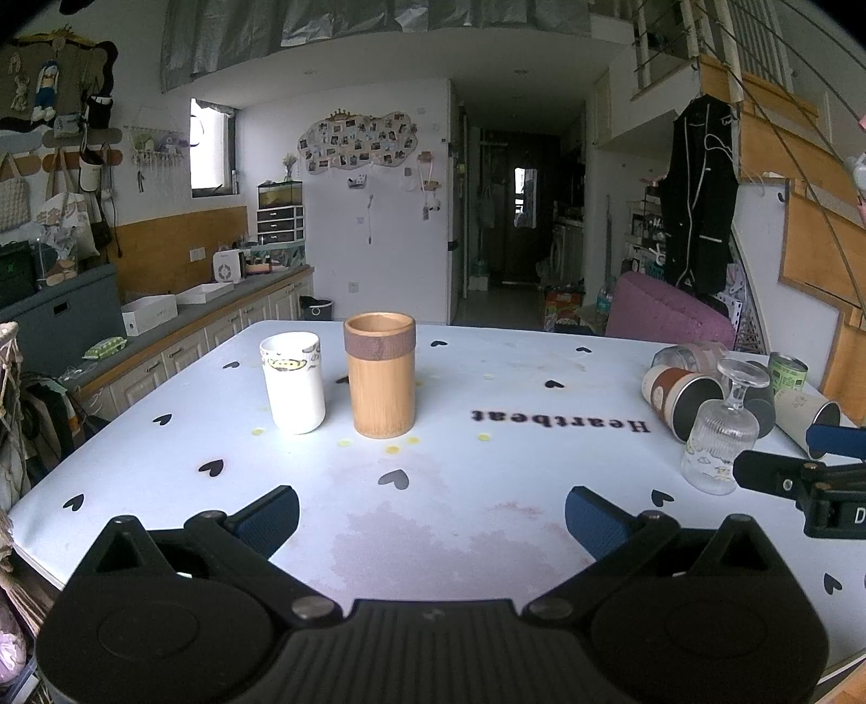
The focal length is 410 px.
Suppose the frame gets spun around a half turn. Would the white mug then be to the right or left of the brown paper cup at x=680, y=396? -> right
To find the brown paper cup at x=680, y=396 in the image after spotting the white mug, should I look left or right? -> right
